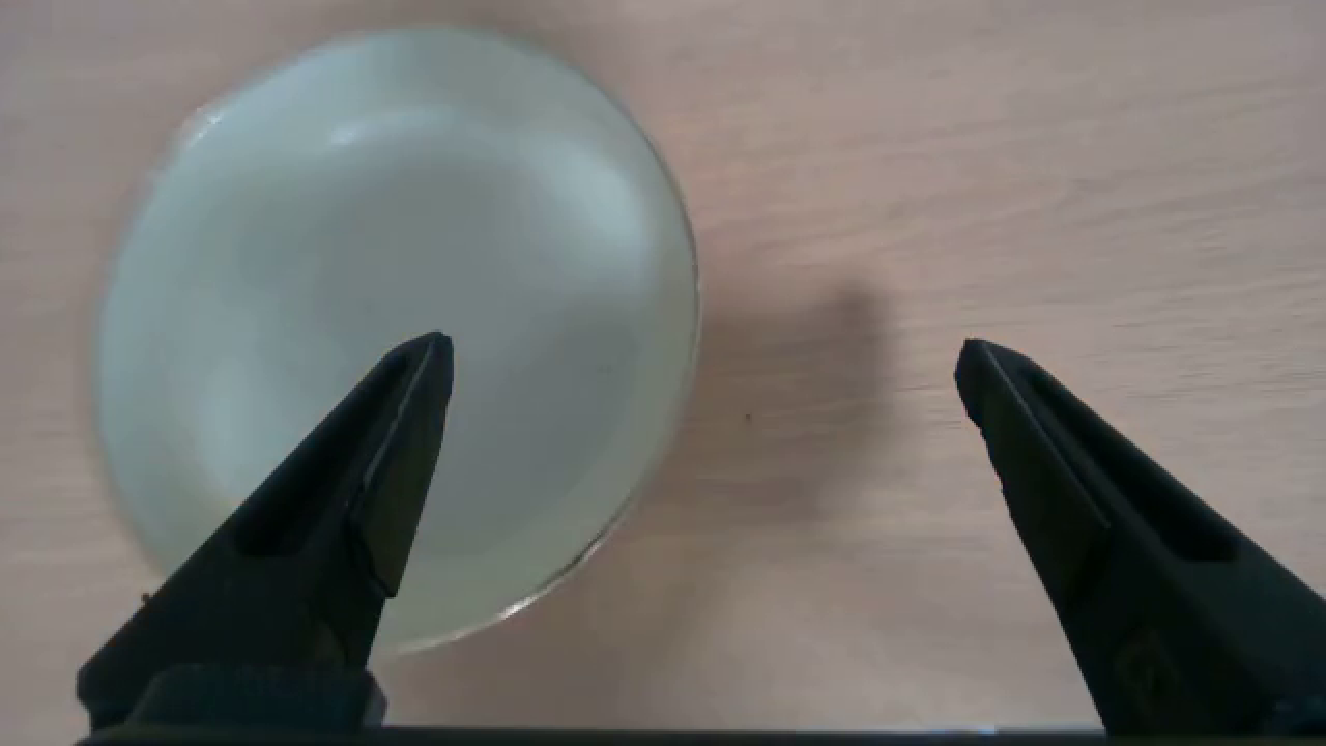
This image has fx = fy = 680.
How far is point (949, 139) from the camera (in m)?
0.172
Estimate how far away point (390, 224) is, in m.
0.182
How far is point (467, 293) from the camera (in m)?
0.174
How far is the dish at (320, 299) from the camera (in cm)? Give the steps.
Physical span ≈ 14.6 cm
Endpoints: (129, 232), (674, 425)
Span in pixels = √((674 − 129)² + (425 − 232)²) = 578 px
Depth = focal length × physical span / span in pixels = 680 × 14.6 / 578 = 17.2 cm
